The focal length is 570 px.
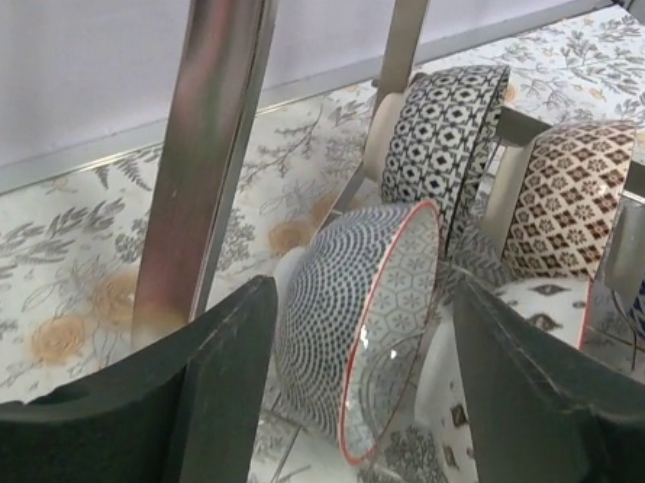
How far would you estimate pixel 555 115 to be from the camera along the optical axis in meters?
0.492

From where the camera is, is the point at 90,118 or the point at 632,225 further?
the point at 90,118

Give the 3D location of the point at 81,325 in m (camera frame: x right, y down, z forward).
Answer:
(-0.135, 0.047, 0.334)

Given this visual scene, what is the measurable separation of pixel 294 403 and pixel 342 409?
3.1 centimetres

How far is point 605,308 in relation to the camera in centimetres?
36.4

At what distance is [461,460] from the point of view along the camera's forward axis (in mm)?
208

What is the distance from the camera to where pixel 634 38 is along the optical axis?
23.17 inches

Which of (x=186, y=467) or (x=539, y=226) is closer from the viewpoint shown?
(x=186, y=467)

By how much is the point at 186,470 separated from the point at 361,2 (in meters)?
0.448

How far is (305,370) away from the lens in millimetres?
216

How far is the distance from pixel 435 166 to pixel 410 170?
0.014 m

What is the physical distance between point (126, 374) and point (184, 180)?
7.5 cm

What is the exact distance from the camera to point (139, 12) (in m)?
0.368

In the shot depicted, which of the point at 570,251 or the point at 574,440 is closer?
the point at 574,440

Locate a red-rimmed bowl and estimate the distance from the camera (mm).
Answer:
(345, 340), 203 mm

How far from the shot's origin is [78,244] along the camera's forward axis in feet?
1.196

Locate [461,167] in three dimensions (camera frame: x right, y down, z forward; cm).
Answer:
(7.0, -3.7, 27.7)

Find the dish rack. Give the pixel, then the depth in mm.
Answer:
[222,80], 138 mm

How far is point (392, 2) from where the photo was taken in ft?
1.578
